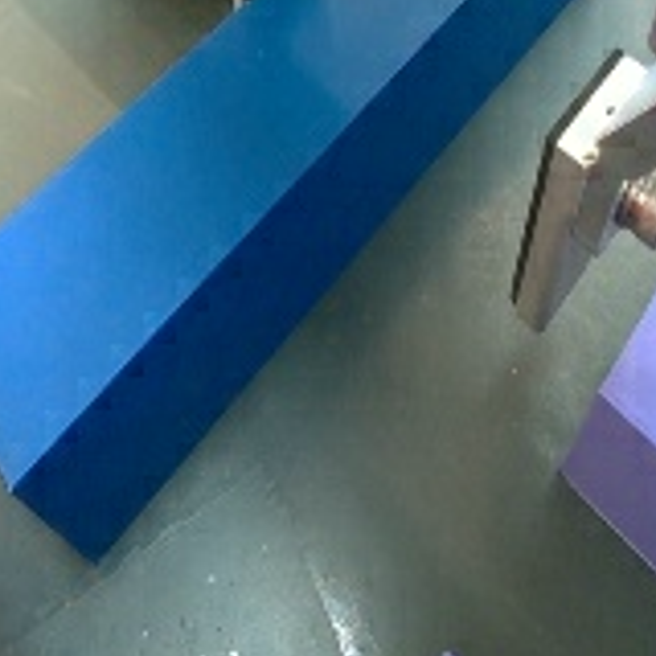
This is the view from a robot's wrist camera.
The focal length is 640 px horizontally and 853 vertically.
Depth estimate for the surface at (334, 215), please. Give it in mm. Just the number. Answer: 141
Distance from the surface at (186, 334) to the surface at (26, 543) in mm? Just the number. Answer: 53
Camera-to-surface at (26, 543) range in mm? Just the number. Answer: 140
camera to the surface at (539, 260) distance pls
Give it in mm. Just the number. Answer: 129
